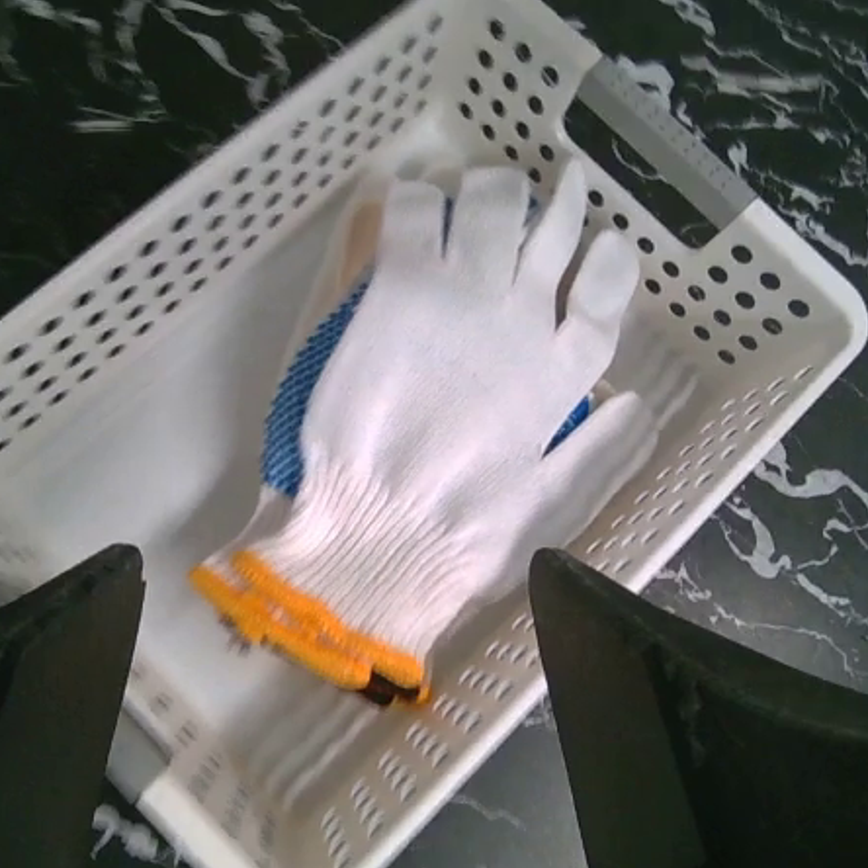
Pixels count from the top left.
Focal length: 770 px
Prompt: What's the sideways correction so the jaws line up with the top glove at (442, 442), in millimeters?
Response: 38 mm right

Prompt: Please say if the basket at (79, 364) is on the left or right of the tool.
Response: left

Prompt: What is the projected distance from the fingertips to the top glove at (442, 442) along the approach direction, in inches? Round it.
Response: about 4 in

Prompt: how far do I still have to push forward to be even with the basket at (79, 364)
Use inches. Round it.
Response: about 6 in

